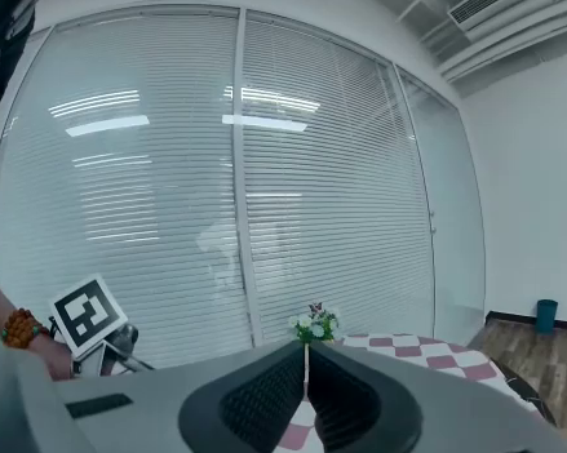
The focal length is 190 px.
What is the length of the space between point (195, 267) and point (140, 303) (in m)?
0.23

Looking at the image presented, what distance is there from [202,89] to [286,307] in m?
0.91

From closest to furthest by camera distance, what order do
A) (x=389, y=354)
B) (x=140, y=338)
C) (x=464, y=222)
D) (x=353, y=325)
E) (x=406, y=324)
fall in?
(x=389, y=354), (x=140, y=338), (x=353, y=325), (x=406, y=324), (x=464, y=222)

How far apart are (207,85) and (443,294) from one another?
1.74m

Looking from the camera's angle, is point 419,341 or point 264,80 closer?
point 419,341

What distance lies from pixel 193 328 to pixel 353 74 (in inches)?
58.62

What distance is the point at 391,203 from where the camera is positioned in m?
0.91

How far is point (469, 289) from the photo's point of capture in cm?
114.0

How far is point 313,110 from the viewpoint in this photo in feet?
2.74

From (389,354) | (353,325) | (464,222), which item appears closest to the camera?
(389,354)

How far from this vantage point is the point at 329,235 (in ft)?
2.54

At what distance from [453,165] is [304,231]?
148.2 centimetres

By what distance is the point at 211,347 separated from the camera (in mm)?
595

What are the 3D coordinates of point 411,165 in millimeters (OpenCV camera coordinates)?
(756, -387, 1013)

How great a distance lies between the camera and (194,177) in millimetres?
657

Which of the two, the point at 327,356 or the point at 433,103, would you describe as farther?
the point at 433,103

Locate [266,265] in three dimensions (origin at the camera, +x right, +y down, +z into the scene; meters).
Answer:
(-0.061, 0.136, 0.680)

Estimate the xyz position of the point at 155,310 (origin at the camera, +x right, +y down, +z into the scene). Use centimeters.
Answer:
(-43.3, 26.5, 56.5)

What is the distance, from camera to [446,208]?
1.09 m

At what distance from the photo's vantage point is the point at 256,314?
0.63 m

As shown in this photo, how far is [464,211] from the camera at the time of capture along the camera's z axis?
3.940ft

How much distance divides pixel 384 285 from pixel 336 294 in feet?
0.93

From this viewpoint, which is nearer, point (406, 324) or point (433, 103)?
point (406, 324)
